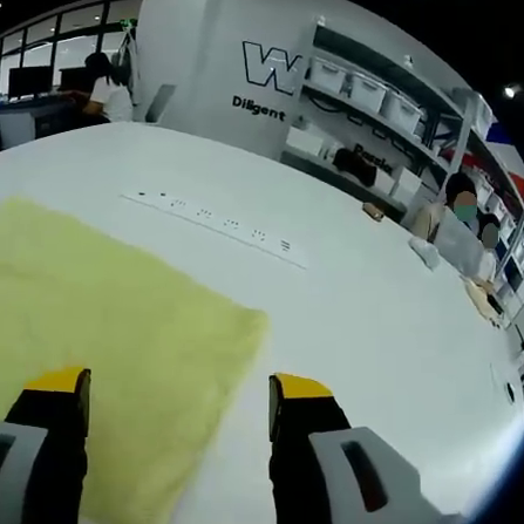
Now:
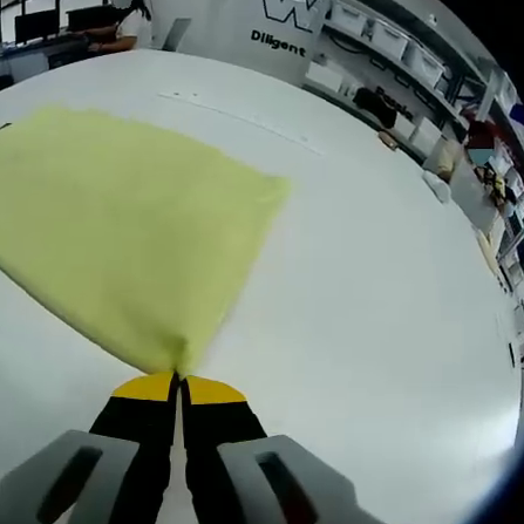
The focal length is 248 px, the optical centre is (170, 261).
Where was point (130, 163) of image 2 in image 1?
[73, 325]
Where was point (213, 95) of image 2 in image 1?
[187, 193]
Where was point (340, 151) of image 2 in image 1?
[325, 253]
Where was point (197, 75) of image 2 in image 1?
[173, 162]
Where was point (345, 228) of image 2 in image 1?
[325, 376]
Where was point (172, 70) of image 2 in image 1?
[147, 156]
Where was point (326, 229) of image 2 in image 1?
hidden
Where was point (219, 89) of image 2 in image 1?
[194, 183]
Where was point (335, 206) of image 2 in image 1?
[317, 348]
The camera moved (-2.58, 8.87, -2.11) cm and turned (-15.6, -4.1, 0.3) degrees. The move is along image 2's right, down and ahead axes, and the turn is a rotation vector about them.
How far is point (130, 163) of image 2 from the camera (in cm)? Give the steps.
In image 1: (73, 325)
Lens distortion: too large to triangulate
Estimated depth: about 21.1 cm
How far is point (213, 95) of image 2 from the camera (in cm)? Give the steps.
In image 1: (187, 193)
Lens distortion: too large to triangulate
Estimated depth: about 38.6 cm
